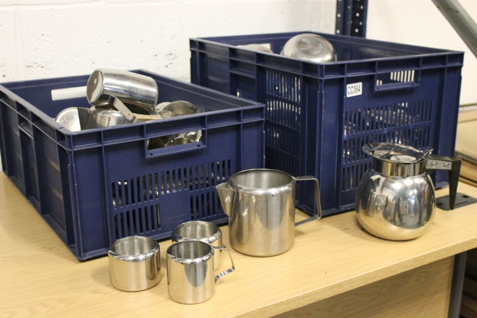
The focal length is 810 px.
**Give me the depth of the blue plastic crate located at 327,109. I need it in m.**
1.45

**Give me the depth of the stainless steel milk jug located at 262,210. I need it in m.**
1.33

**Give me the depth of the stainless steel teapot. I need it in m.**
1.37

